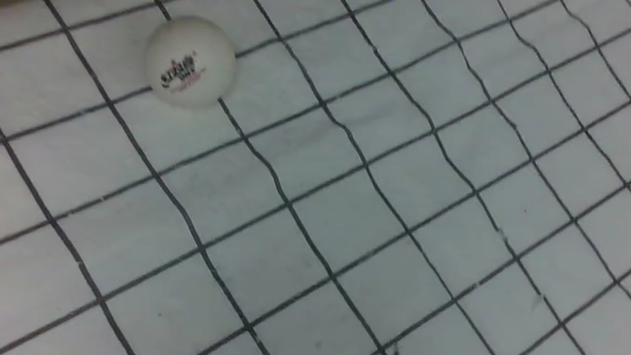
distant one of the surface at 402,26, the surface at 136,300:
The surface at 402,26.
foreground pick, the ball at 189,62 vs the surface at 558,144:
The ball at 189,62.
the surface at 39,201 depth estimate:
32.5 cm.
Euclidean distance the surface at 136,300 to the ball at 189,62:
10.6 cm.
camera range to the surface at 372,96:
41.3 cm.
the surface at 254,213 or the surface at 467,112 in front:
The surface at 254,213.
